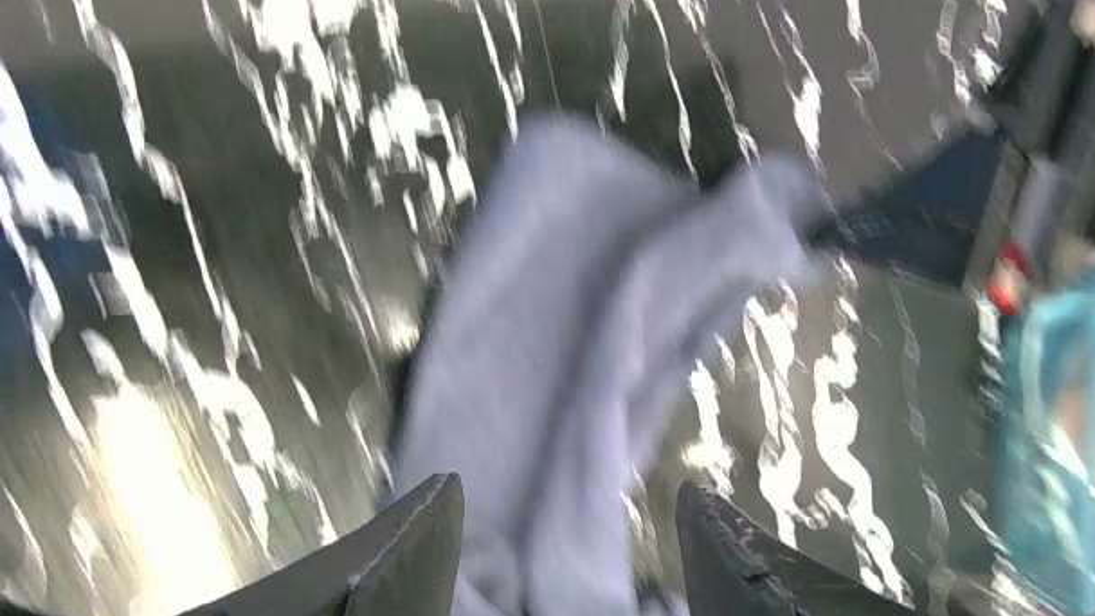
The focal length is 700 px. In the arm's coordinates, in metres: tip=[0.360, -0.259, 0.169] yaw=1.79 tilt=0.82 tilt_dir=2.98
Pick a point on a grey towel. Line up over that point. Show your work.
Grey towel: pixel (598, 276)
Where the gripper would land: (434, 410)
Gap right in the picture ≈ 0.071 m
Gap up in the picture ≈ 0.058 m
Picture right, in the arm's axes = (cos(yaw), sin(yaw)) = (cos(1.79), sin(1.79)) = (-0.217, 0.976)
Picture up, in the arm's axes = (-sin(yaw), cos(yaw)) = (-0.976, -0.217)
Move = gap right × picture right + gap up × picture up = 0.071 × (-0.217, 0.976) + 0.058 × (-0.976, -0.217) = (-0.072, 0.057) m
New position = tip + move = (0.360, -0.259) + (-0.072, 0.057) = (0.288, -0.202) m
Length of the move = √((-0.072)² + 0.057²) = 0.092 m
Already lined up (within 0.02 m)? 0.092 ≥ 0.02, so no
